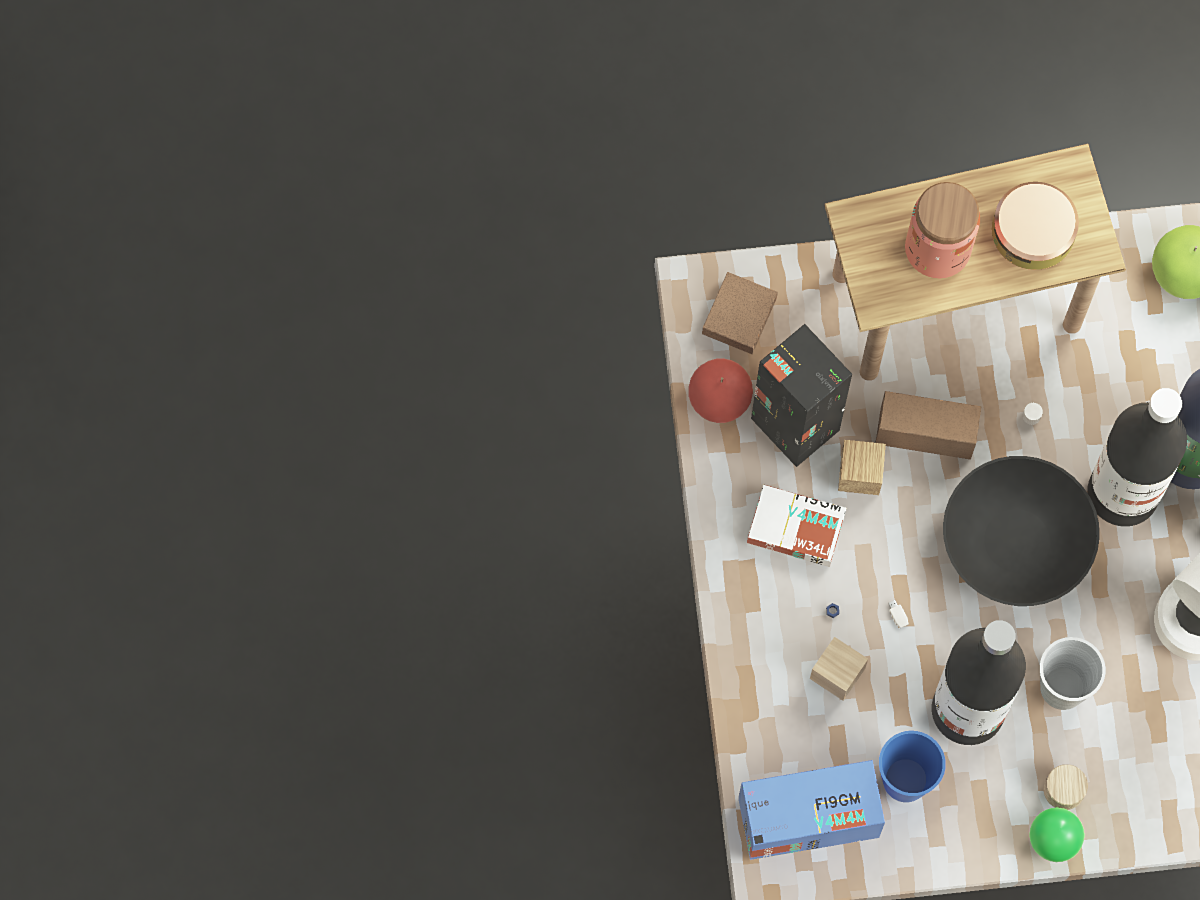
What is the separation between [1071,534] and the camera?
4.033 meters

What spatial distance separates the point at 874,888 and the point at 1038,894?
0.683 metres

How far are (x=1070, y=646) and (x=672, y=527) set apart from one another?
0.855 metres

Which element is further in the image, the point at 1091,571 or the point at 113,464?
the point at 113,464

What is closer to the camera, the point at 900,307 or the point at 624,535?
the point at 900,307

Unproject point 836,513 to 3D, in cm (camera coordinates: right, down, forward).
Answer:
(24.5, 6.6, 402.8)

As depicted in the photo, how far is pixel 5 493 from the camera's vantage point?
4.705m

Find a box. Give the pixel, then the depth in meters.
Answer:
(811,810), 3.880 meters

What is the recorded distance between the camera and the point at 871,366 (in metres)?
4.050

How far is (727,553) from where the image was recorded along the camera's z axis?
403.7cm

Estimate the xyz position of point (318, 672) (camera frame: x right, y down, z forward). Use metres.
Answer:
(-0.336, 0.266, 4.642)

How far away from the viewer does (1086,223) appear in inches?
155.26

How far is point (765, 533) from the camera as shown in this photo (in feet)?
13.192

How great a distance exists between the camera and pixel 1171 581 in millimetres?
4033

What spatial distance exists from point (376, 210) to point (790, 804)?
4.042 ft

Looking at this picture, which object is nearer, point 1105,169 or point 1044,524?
point 1044,524

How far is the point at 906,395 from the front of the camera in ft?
13.228

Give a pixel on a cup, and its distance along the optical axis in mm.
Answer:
[1070,672], 3999 mm

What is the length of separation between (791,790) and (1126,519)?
465 mm
